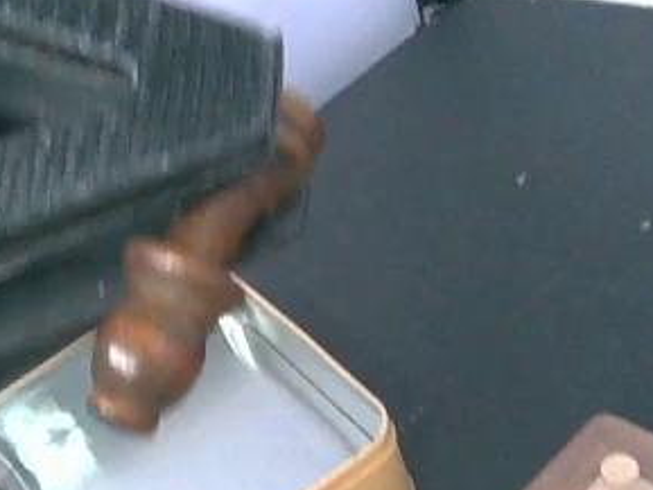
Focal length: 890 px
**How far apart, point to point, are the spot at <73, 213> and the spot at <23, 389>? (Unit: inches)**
17 in

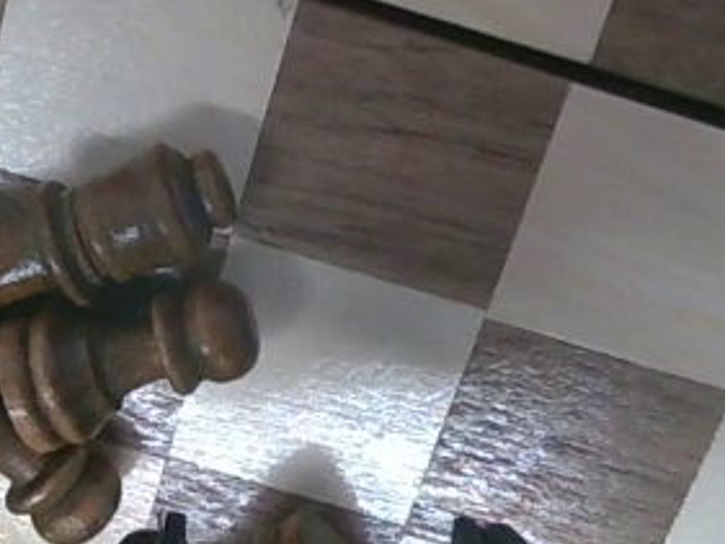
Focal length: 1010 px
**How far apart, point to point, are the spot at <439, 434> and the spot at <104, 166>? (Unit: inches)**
2 in

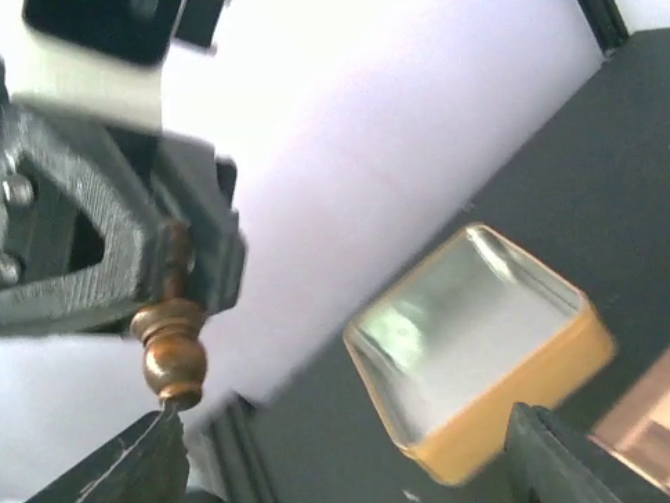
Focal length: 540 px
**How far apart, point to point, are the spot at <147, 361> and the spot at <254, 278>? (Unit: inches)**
23 in

